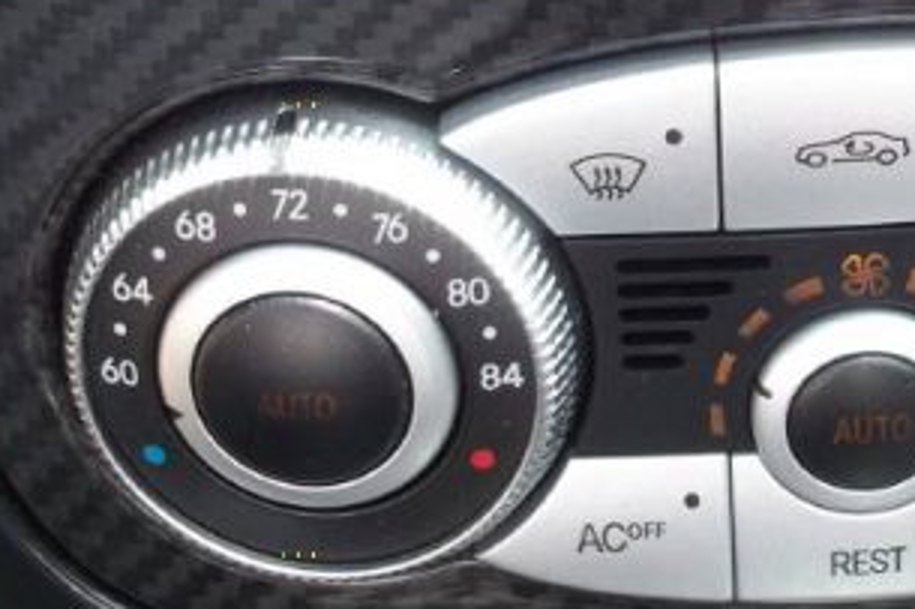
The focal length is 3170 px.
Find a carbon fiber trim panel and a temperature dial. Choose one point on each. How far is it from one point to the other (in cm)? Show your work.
Carbon fiber trim panel: pixel (496, 16), depth ≈ 31.0 cm
Temperature dial: pixel (319, 343), depth ≈ 31.1 cm
Offset across the image ≈ 3.7 cm
Depth offset = 31.1 − 31.0 = 0.1 cm
Total distance = √(offset across the image² + depth offset²) = √(3.7² + 0.1²) = 3.7 cm
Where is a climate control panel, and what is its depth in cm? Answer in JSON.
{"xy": [844, 304], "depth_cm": 32.1}
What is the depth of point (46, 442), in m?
0.328
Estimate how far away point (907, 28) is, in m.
0.314
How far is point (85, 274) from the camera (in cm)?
31.4
